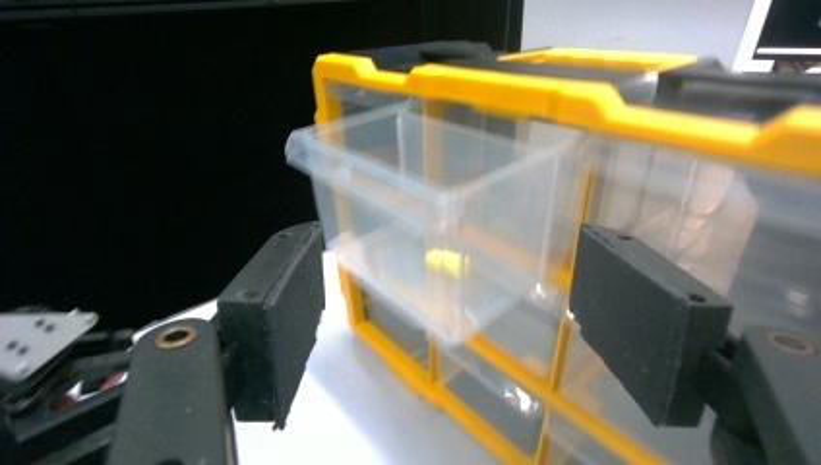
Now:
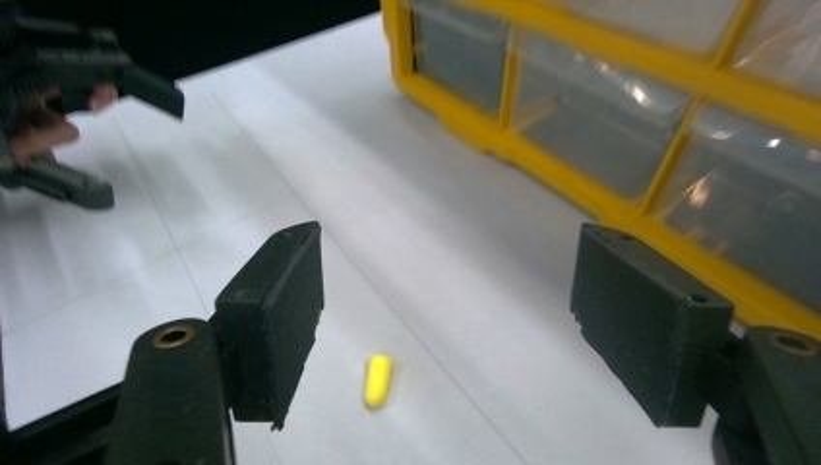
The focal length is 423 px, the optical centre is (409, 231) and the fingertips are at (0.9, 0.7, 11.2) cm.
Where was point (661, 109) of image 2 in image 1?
[528, 409]
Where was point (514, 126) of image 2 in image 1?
[440, 380]
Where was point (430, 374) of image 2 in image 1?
out of view
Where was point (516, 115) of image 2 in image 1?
[441, 370]
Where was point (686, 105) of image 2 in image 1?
[542, 411]
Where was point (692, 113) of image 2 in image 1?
[546, 418]
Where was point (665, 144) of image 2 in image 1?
[536, 433]
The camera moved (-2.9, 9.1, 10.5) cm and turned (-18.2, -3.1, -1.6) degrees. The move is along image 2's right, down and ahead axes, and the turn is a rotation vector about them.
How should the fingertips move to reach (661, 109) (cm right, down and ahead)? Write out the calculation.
In image 1: (528, 409)
Lens distortion: small
Without the rotation = (528, 409) rotated by (18.2, 3.1, 1.6) degrees = (540, 270)
Parallax in y = 270 - 109 = 161 px
Pixels from centre = 270 - 231 = 39 px
Depth = (focal length * move down - pixels from centre * move ahead) / parallax = (423 * 9.1 - 39 * 10.5) / 161 = (3849.3 - 409.5) / 161 = 3439.8 / 161 = 21.4 cm
Right of the camera ≈ 12.9 cm
Down from the camera ≈ -6.3 cm
Offset = (right, down, depth) - fingertips = (12.9, -6.3, 21.4) - (0.9, 0.7, 11.2) = (12.0, -7.0, 10.2) cm
Is that point where the fingertips would close? no
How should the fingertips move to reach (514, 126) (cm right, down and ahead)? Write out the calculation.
In image 1: (440, 380)
Lens distortion: small
Without the rotation = (440, 380) rotated by (18.2, 3.1, 1.6) degrees = (459, 241)
Parallax in y = 241 - 126 = 115 px
Pixels from centre = 241 - 231 = 10 px
Depth = (focal length * move down - pixels from centre * move ahead) / parallax = (423 * 9.1 - 10 * 10.5) / 115 = (3849.3 - 105) / 115 = 3744.3 / 115 = 32.6 cm
Right of the camera = (x - centre x) * depth / focal length = (514 - 409) * 32.6 / 423 = 8.1 cm
Down from the camera = (y - centre y) * depth / focal length = (126 - 231) * 32.6 / 423 = -8.1 cm
Offset = (right, down, depth) - fingertips = (8.1, -8.1, 32.6) - (0.9, 0.7, 11.2) = (7.2, -8.8, 21.4) cm
Is that point where the fingertips would close? no
